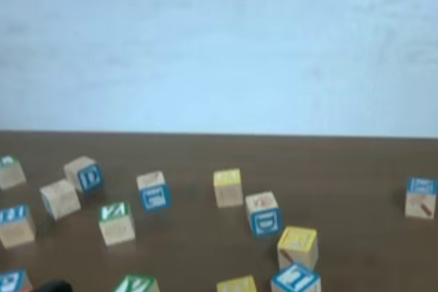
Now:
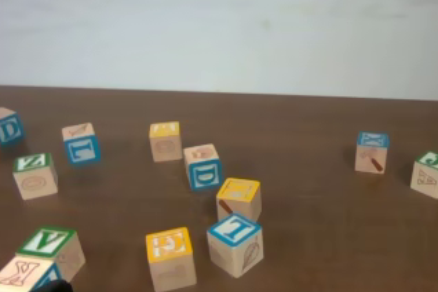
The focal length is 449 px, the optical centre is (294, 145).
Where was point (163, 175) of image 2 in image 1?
[226, 221]
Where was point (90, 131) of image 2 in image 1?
[161, 180]
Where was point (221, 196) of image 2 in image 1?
[281, 245]
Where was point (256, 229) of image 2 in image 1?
[315, 278]
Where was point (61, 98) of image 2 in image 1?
[132, 144]
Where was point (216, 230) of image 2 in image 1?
[279, 279]
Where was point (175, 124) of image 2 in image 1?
[236, 172]
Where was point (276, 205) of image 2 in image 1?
[332, 252]
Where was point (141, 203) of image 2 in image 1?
[209, 248]
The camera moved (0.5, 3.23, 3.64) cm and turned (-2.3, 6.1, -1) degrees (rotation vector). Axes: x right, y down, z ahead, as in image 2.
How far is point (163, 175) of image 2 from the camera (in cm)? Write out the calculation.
Same point in image 1: (226, 221)
Lens distortion: small
Corrected for the turn = (226, 221) rotated by (2.3, -6.1, 1) degrees = (175, 202)
Parallax in y = 202 − 175 = 27 px
Pixels from centre = 202 − 145 = 57 px
Depth = (focal length × move down − pixels from centre × move ahead) / parallax = (449 × 3.23 − 57 × 3.64) / 27 = (1450.27 − 207.48) / 27 = 1242.79 / 27 = 46.0 cm
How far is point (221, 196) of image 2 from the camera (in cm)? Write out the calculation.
Same point in image 1: (281, 245)
Lens distortion: small
Corrected for the turn = (281, 245) rotated by (2.3, -6.1, 1) degrees = (232, 226)
Parallax in y = 226 − 196 = 30 px
Pixels from centre = 226 − 145 = 81 px
Depth = (focal length × move down − pixels from centre × move ahead) / parallax = (449 × 3.23 − 81 × 3.64) / 30 = (1450.27 − 294.84) / 30 = 1155.43 / 30 = 38.5 cm
